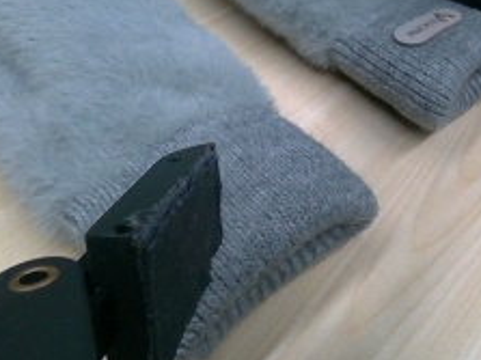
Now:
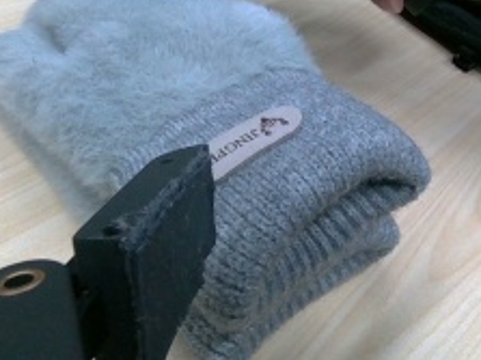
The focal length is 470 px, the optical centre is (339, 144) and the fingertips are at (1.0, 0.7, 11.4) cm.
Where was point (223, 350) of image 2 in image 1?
[184, 341]
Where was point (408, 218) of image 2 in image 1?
[388, 187]
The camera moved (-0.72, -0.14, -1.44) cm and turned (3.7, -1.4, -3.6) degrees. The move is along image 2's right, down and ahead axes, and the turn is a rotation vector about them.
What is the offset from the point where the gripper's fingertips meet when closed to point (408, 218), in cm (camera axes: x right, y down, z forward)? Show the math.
Same point in image 1: (388, 187)
Lens distortion: small
Without the rotation = (388, 187) rotated by (-3.7, 1.4, 3.6) degrees = (396, 221)
Parallax in x = 396 − 408 = -12 px
Pixels from centre = 396 − 339 = 57 px
Depth = (focal length × move right − pixels from centre × move ahead) ÷ parallax = (470 × (-0.72) − 57 × (-1.44)) ÷ (-12) = (-338.4 − (-82.08)) ÷ (-12) = -256.32 ÷ (-12) = 21.4 cm
Right of the camera = (x − centre x) × depth ÷ focal length = (408 − 339) × 21.4 ÷ 470 = 3.1 cm
Down from the camera = (y − centre y) × depth ÷ focal length = (218 − 144) × 21.4 ÷ 470 = 3.4 cm
Offset = (right, down, depth) − fingertips = (3.1, 3.4, 21.4) − (1.0, 0.7, 11.4) = (2.1, 2.7, 10.0) cm
Would the fingertips close on that exact spot? no
